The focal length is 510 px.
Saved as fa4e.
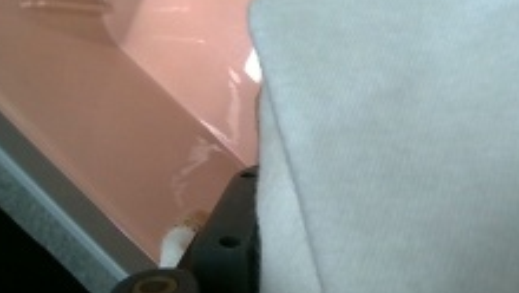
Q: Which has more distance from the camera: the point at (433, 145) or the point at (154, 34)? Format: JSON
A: {"value": "point at (154, 34)"}
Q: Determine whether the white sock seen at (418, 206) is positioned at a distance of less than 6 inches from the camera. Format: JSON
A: {"value": true}
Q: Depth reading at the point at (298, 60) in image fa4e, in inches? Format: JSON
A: {"value_in": 3.0}
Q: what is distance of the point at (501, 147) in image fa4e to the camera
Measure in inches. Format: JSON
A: {"value_in": 2.6}
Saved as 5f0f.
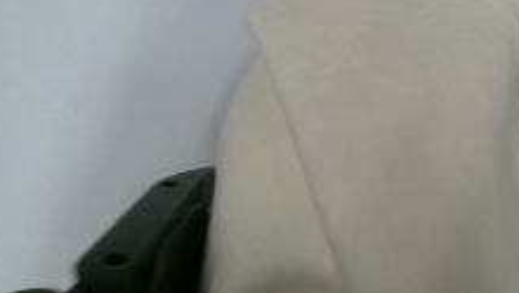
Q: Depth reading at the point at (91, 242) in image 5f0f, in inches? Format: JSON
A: {"value_in": 5.4}
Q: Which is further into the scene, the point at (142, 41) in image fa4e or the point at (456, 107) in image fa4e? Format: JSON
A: {"value": "point at (142, 41) in image fa4e"}
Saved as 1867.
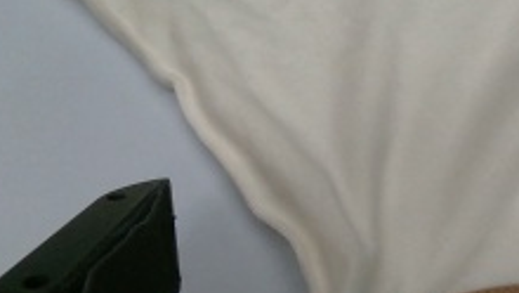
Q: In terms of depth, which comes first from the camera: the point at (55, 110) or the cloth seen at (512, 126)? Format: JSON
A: {"value": "cloth seen at (512, 126)"}
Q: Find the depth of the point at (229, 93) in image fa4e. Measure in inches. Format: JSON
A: {"value_in": 9.1}
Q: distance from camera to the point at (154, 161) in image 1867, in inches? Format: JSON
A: {"value_in": 6.2}
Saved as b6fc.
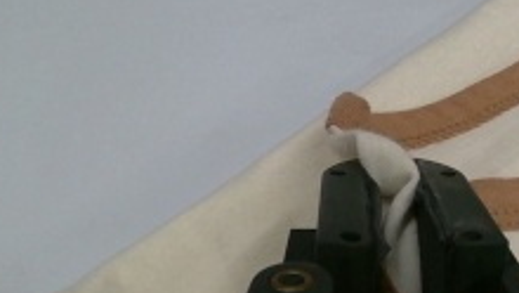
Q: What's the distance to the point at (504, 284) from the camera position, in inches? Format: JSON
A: {"value_in": 2.6}
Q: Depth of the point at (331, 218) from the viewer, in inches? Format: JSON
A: {"value_in": 3.3}
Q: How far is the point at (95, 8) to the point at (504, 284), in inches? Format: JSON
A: {"value_in": 6.1}
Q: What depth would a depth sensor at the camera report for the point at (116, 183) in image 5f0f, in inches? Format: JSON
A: {"value_in": 5.5}
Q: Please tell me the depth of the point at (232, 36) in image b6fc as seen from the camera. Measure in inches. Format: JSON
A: {"value_in": 6.5}
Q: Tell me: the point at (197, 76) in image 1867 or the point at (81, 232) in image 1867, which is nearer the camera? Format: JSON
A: {"value": "point at (81, 232) in image 1867"}
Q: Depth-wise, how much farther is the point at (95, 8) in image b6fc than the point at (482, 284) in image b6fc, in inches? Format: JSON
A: {"value_in": 4.3}
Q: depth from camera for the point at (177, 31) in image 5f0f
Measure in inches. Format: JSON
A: {"value_in": 5.5}
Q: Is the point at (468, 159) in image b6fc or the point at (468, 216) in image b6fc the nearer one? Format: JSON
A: {"value": "point at (468, 216) in image b6fc"}
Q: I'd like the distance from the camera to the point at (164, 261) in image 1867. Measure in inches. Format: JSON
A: {"value_in": 3.7}
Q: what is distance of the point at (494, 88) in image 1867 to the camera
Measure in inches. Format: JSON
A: {"value_in": 6.0}
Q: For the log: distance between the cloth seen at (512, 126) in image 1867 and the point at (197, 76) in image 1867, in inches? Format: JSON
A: {"value_in": 3.9}
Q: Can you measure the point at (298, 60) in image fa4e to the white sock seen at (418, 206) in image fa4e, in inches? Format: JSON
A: {"value_in": 1.1}
